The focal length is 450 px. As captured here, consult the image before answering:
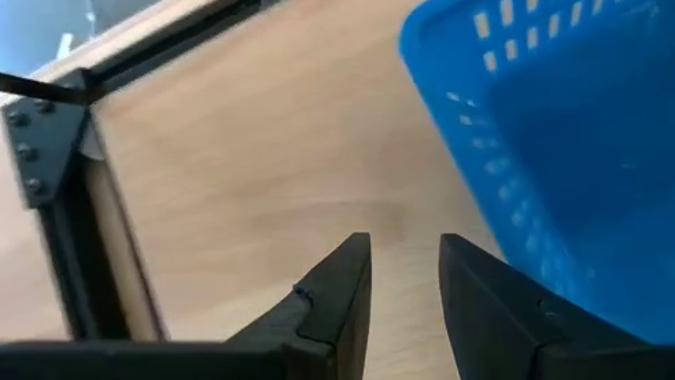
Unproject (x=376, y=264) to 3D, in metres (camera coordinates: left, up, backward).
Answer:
(-0.019, -0.036, -0.214)

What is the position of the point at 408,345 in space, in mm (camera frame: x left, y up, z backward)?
(-34, -74, -211)

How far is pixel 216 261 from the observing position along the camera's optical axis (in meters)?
0.246

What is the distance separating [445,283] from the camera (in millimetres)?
99

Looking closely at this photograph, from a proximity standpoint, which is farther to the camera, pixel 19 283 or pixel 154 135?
pixel 19 283

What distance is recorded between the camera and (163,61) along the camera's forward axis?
0.849 ft

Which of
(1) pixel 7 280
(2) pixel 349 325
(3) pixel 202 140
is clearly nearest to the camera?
(2) pixel 349 325

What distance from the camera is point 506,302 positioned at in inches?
2.73

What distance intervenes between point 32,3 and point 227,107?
4.620 ft

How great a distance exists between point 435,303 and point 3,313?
277 millimetres

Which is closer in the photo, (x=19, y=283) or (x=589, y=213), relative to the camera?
(x=589, y=213)

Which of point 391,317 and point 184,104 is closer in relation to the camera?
point 391,317

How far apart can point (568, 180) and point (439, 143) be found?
58 mm

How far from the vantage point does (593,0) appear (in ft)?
0.544

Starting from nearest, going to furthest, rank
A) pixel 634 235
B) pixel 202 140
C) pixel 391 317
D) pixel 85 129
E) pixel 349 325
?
pixel 349 325 < pixel 634 235 < pixel 391 317 < pixel 202 140 < pixel 85 129

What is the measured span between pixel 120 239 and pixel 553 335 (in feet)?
0.848

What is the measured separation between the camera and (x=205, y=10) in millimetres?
248

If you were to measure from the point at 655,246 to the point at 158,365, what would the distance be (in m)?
0.198

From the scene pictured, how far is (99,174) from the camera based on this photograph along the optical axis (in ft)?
0.890

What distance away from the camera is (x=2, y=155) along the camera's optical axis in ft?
0.975

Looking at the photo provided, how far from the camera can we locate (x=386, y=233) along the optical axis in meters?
0.213

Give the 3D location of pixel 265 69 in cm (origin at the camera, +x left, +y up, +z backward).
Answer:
(3.6, 6.2, -23.0)

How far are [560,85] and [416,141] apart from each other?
0.220ft
